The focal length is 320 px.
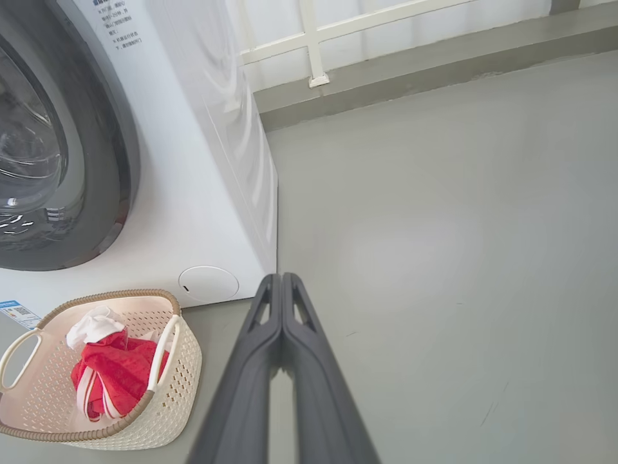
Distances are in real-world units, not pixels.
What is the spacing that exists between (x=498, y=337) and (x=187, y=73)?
1.888 feet

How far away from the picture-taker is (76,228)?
0.418 metres

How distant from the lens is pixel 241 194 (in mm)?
512

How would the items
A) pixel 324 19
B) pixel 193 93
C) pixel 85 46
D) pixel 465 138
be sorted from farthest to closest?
pixel 324 19
pixel 465 138
pixel 193 93
pixel 85 46

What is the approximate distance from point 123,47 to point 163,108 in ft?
0.225

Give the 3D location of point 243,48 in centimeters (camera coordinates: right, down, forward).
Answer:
(-25.5, -69.5, 122.5)

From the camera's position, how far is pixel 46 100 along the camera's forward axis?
1.055 feet

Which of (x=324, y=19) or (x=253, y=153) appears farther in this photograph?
(x=324, y=19)

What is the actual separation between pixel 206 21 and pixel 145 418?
59.1 centimetres

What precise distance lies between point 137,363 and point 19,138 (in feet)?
1.193

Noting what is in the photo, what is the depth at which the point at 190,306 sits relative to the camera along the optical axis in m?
0.642

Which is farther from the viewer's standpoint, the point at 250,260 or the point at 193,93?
the point at 250,260

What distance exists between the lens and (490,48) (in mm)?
1155

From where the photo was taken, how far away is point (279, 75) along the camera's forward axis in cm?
131.9

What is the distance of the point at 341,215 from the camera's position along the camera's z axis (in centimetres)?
79.3

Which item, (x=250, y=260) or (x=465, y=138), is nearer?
(x=250, y=260)

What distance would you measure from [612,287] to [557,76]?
0.842 m

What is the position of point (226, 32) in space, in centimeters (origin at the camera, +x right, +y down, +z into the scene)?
(-16.6, -39.4, 63.5)

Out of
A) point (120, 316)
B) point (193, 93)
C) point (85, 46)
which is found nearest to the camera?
point (85, 46)

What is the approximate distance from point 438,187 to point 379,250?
0.787 ft

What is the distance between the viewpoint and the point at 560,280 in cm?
55.8

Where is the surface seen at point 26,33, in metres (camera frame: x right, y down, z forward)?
(-0.269, -0.192, 0.275)

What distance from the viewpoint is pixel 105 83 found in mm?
309
